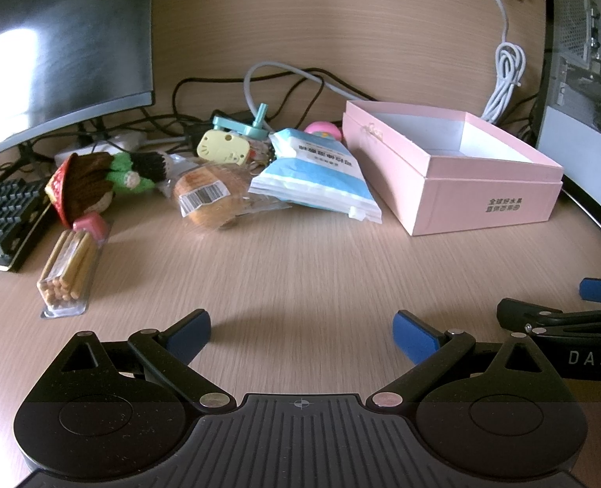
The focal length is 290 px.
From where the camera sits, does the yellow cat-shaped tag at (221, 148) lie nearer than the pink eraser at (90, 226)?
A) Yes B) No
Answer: B
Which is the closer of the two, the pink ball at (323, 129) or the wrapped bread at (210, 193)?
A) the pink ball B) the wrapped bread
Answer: B
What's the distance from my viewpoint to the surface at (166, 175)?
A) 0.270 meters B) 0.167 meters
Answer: A
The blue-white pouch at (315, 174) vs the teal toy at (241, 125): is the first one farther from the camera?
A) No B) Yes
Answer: A
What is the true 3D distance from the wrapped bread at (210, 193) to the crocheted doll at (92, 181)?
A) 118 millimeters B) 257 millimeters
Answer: A
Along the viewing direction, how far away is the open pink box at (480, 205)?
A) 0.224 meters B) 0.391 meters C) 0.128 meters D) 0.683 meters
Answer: A
